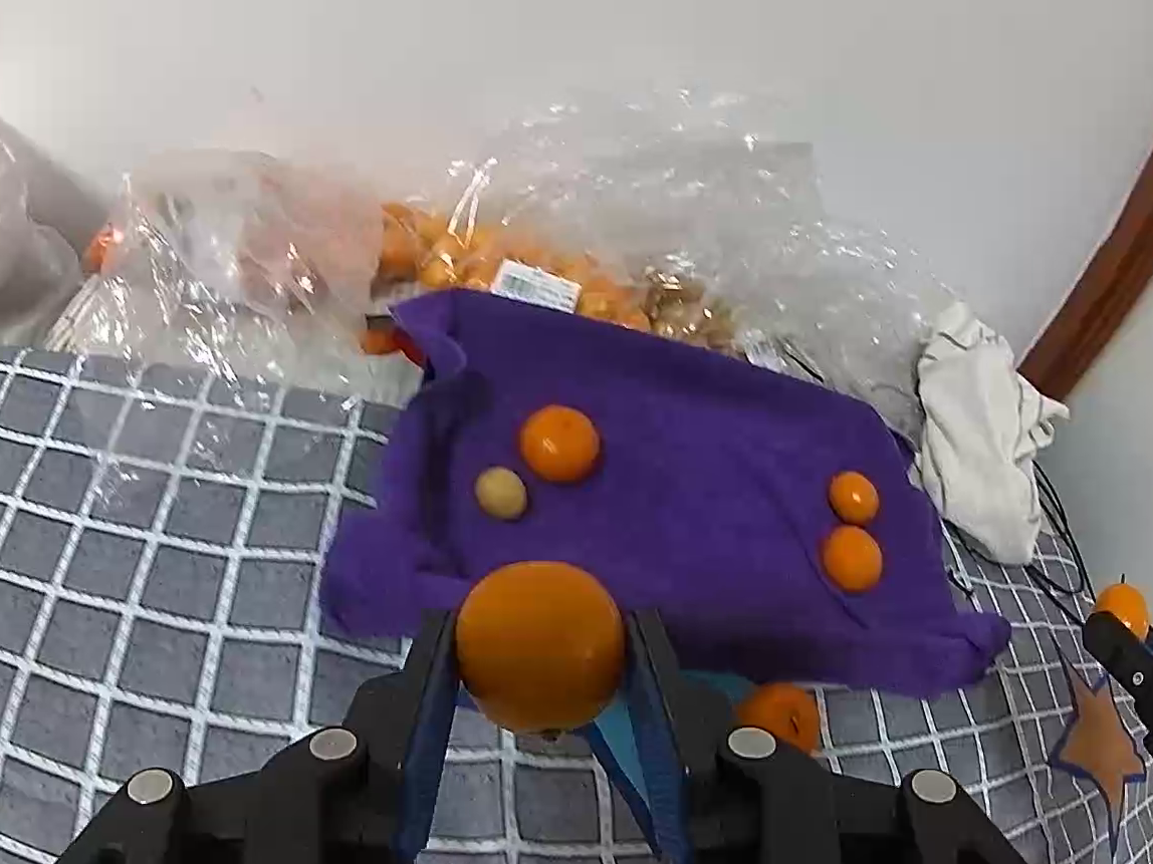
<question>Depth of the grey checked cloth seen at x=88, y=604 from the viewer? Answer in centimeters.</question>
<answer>21.4</answer>
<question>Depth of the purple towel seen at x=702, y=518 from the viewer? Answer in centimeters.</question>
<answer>34.5</answer>
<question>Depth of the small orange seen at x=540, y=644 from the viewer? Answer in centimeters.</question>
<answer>10.6</answer>
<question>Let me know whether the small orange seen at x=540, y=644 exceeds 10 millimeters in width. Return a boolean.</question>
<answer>True</answer>
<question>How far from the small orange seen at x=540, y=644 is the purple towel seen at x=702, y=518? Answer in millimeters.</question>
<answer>257</answer>
